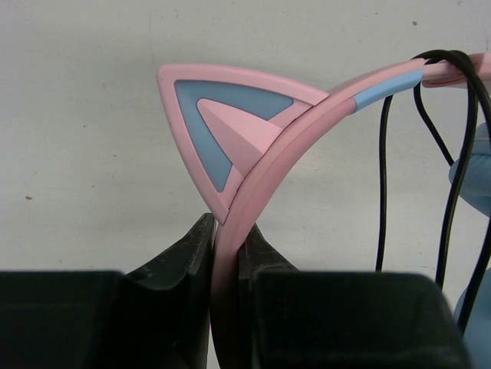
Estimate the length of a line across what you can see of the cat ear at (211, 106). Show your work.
True size ~ 4.2 cm
Opposite edges: (162, 66), (265, 151)
Apparent size = sqrt((265 - 162)**2 + (151 - 66)**2) = 134 px
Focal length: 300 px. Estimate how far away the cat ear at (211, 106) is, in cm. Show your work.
Depth = focal length * true size / apparent size = 300 * 4.2 / 134 = 9.4 cm
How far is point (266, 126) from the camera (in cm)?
9.8
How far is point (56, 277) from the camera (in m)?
0.03
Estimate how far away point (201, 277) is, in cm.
9.0
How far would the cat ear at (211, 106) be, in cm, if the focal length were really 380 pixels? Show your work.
Depth = focal length * true size / apparent size = 380 * 4.2 / 134 = 11.9 cm
